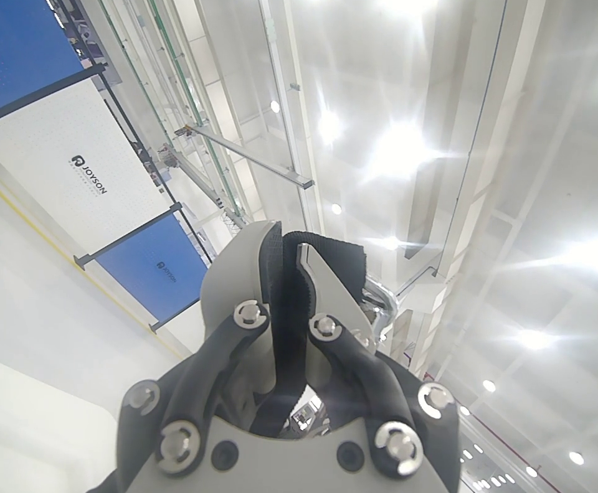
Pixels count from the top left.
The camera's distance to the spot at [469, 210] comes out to 13.2 feet.
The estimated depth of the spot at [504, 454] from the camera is 21.9 feet.
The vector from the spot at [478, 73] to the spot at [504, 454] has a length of 26.8 feet.
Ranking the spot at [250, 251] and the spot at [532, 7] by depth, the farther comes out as the spot at [532, 7].
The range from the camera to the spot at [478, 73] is 10.6 feet.
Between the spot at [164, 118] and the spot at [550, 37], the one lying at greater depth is the spot at [164, 118].
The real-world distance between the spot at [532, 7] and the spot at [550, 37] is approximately 1.4 feet.
